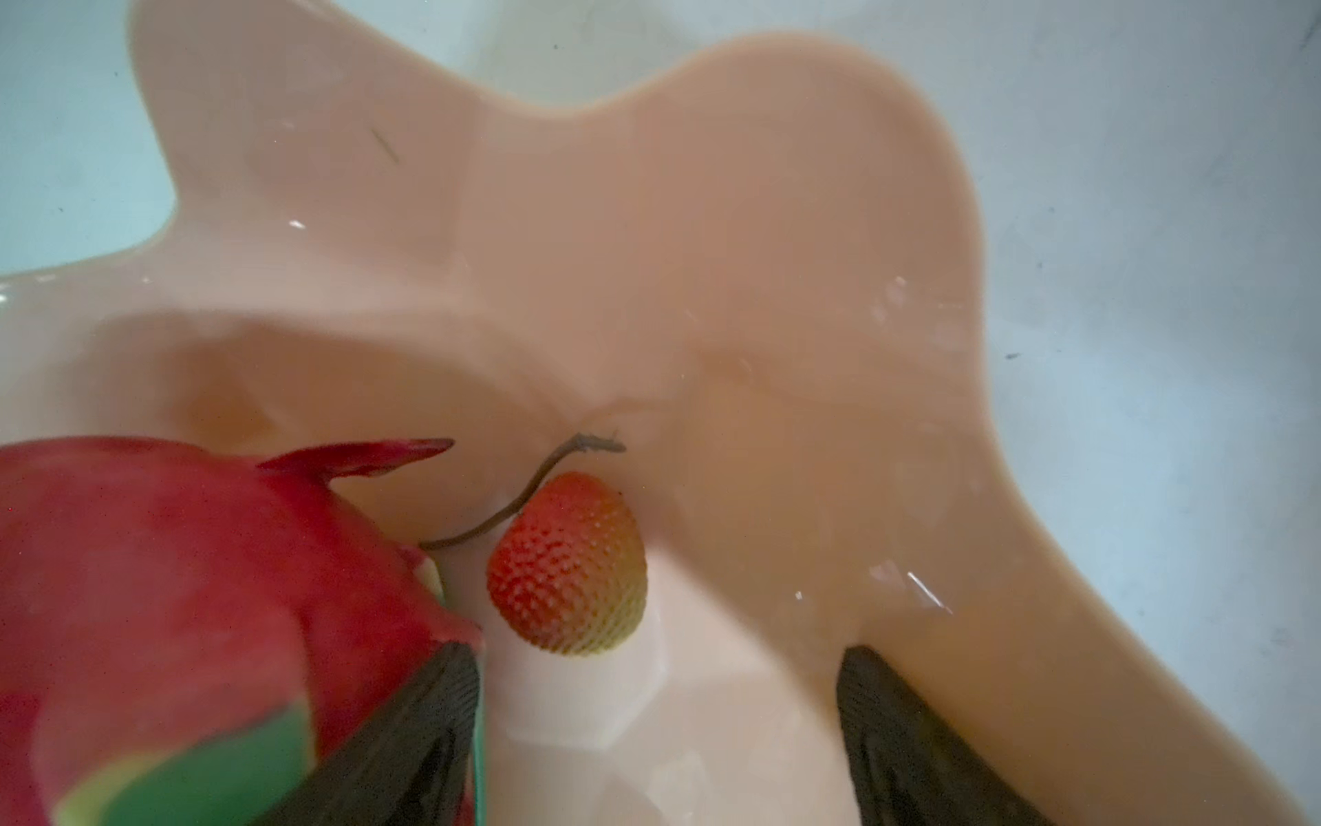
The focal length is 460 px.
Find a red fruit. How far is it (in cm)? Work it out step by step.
Location: (566, 569)
Edge pixels: (513, 523), (641, 617)
Span in the image = √((641 − 513)² + (617 − 523)²) = 159 px
Real span ≈ 3.8 cm
Depth = focal length × real span / span in the image = 460 × 3.8 / 159 = 11.0 cm
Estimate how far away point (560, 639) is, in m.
0.106
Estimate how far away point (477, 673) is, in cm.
9.8
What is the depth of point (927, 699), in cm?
11.1
